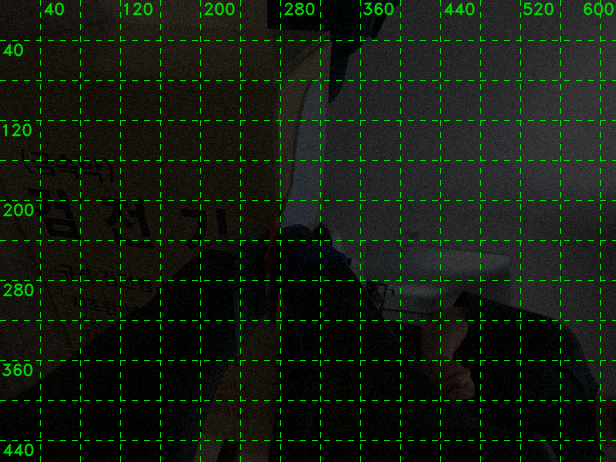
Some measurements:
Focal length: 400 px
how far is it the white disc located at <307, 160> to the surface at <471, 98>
around 54.1 inches
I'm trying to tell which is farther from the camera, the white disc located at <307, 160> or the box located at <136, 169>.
the white disc
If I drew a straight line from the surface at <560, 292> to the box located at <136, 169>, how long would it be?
around 101.6 inches
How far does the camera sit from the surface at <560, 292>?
around 86.7 inches
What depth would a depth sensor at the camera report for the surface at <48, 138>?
around 4.9 inches
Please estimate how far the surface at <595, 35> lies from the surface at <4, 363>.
around 52.7 inches
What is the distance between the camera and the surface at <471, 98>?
around 52.4 inches
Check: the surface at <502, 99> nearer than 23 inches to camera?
no
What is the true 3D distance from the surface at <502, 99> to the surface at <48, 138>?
around 57.2 inches
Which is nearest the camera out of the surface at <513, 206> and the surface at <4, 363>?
the surface at <4, 363>
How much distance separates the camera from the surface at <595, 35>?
around 39.6 inches
